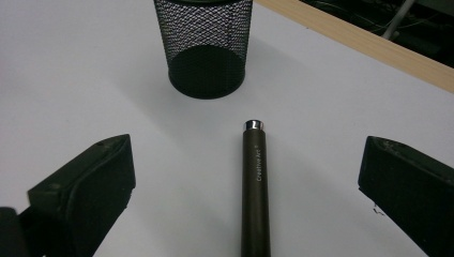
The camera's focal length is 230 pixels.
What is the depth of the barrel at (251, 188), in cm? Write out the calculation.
True size ≈ 1.7 cm
Edges: (242, 188), (267, 188)
Size in the image = 267 − 242 = 25 px
Distance from the camera = focal length × true size ÷ size in the image = 230 × 1.7 ÷ 25 = 15.6 cm
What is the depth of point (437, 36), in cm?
143.5
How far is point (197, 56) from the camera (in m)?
0.194
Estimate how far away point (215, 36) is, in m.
0.181
